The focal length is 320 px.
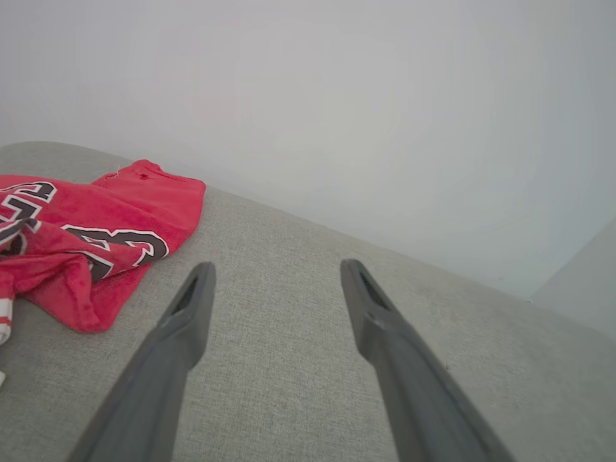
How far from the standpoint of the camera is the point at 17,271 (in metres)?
0.170

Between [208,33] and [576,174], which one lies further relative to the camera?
[576,174]

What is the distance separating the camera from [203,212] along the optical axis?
377 mm

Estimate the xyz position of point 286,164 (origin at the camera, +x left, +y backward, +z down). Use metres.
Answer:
(0.040, -0.576, -0.121)

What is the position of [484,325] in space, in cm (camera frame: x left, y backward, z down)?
(-21.1, -39.9, 11.3)

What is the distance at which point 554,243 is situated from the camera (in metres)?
0.705

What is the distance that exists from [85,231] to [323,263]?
0.243 metres

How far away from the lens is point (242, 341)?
247 mm

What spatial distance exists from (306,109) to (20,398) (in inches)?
19.67

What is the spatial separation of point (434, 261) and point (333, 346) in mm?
498

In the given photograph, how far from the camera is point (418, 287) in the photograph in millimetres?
415

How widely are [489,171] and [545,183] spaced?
0.123m

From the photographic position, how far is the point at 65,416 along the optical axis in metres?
0.166

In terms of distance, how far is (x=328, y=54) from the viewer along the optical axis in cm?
48.8

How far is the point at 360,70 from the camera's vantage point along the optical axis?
50.3 cm

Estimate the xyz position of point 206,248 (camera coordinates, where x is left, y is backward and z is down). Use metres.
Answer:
(0.105, -0.321, 0.019)

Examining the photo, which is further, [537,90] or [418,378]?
[537,90]

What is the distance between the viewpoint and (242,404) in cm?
21.0

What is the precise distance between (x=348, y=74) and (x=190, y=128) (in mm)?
280

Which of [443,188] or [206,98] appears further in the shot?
[443,188]

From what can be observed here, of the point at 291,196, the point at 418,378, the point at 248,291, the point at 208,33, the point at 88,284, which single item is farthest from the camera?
the point at 291,196

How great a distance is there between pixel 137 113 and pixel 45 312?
423mm

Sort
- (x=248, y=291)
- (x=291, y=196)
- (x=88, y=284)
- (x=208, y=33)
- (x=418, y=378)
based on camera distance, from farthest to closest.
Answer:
(x=291, y=196), (x=208, y=33), (x=248, y=291), (x=88, y=284), (x=418, y=378)
